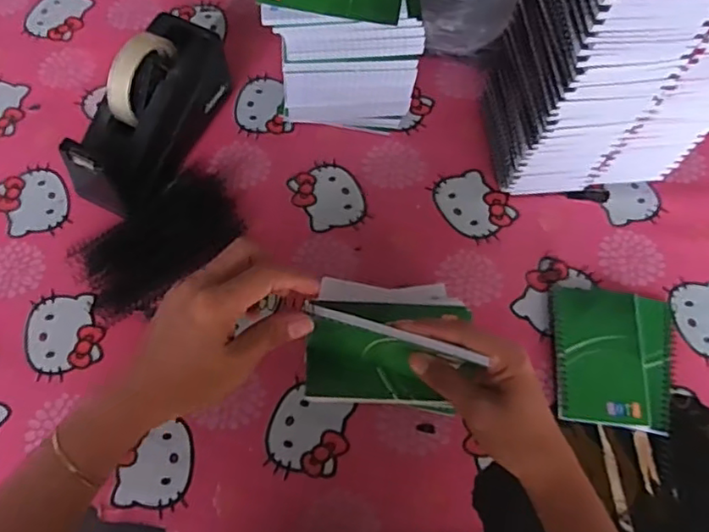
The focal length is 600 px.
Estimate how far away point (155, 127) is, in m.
0.582
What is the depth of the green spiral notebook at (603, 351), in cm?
57.0
